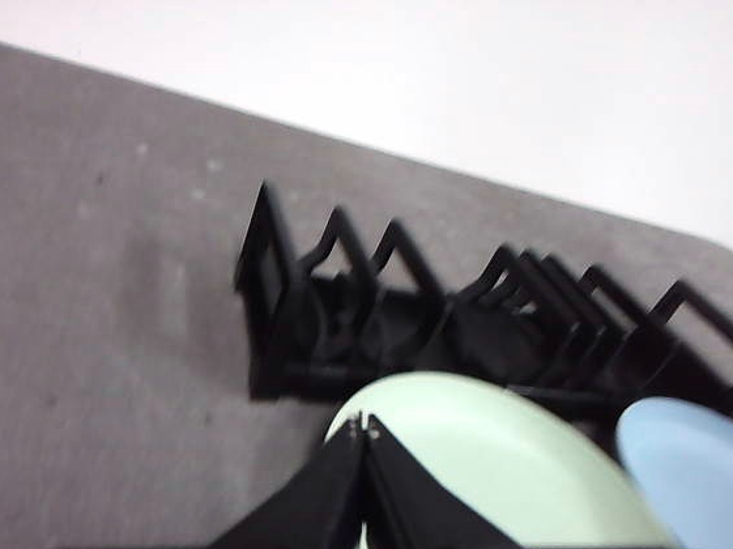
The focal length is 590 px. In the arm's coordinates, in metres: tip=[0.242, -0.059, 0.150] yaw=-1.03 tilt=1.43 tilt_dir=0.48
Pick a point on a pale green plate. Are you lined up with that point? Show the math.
Pale green plate: pixel (514, 460)
Spot straight below the gripper: below the picture
Gap right in the picture: about 0.145 m
Gap up in the picture: about 0.172 m
Picture right, in the arm's axes = (cos(yaw), sin(yaw)) = (cos(-1.03), sin(-1.03)) = (0.515, -0.857)
Picture up, in the arm's axes = (-sin(yaw), cos(yaw)) = (0.857, 0.515)
Move = gap right * picture right + gap up * picture up = 0.145 * (0.515, -0.857) + 0.172 * (0.857, 0.515) = (0.222, -0.036) m
Goal = tip + move = (0.242, -0.059) + (0.222, -0.036) = (0.464, -0.095) m
Length of the move = sqrt(0.222^2 + (-0.036)^2) = 0.225 m
Lined up (within 0.02 m)? 0.225 >= 0.02, so no
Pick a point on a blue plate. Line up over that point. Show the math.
Blue plate: pixel (699, 467)
Spot straight below the gripper: below the picture
Gap right in the picture: about 0.307 m
Gap up in the picture: about 0.222 m
Picture right, in the arm's axes = (cos(yaw), sin(yaw)) = (cos(-1.03), sin(-1.03)) = (0.515, -0.857)
Picture up, in the arm's axes = (-sin(yaw), cos(yaw)) = (0.857, 0.515)
Move = gap right * picture right + gap up * picture up = 0.307 * (0.515, -0.857) + 0.222 * (0.857, 0.515) = (0.348, -0.149) m
Goal = tip + move = (0.242, -0.059) + (0.348, -0.149) = (0.590, -0.208) m
Length of the move = sqrt(0.348^2 + (-0.149)^2) = 0.379 m
Already lined up (within 0.02 m)? 0.379 >= 0.02, so no
